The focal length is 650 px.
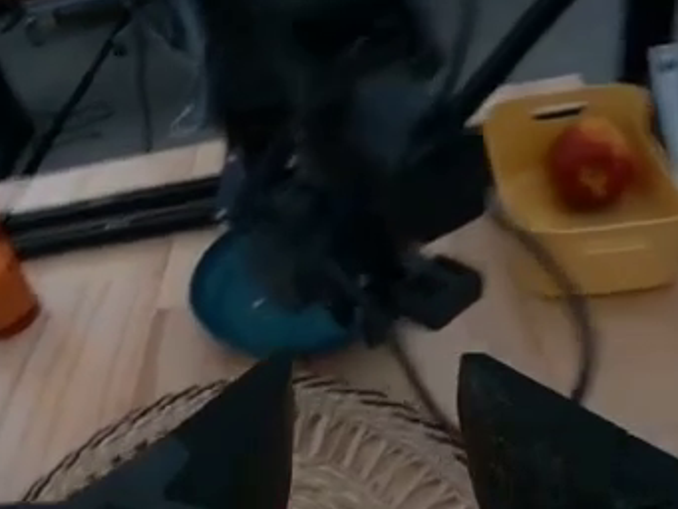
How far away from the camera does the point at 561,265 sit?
491mm

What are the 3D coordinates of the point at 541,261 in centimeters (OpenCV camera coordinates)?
(15.5, 0.5, 49.8)

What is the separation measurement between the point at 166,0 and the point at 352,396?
3100 millimetres

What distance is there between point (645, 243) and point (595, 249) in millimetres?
35

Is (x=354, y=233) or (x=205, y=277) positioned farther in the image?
(x=205, y=277)

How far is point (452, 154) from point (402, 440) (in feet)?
0.687

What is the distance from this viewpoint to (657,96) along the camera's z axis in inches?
22.92

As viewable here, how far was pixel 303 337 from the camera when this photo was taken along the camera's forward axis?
0.532 metres

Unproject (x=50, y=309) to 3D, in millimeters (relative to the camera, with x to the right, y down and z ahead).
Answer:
(-287, 54, 631)

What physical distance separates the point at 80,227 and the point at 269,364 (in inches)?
26.90

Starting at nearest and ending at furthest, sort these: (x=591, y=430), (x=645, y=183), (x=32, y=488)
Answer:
(x=591, y=430), (x=32, y=488), (x=645, y=183)

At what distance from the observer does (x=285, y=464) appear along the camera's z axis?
0.305 ft

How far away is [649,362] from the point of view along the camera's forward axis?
456mm

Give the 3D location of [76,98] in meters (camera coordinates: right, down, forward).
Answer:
(-1.385, -0.822, 3.383)

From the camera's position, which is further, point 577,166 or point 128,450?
point 577,166

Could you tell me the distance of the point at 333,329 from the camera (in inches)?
20.94

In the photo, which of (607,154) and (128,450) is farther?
(607,154)

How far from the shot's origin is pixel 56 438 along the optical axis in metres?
0.500

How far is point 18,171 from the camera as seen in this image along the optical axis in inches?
114.73

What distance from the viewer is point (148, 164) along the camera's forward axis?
814 millimetres

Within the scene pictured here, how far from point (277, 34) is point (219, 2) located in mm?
204

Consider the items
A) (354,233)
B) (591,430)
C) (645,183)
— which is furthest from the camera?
(645,183)

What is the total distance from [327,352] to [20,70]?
4010mm
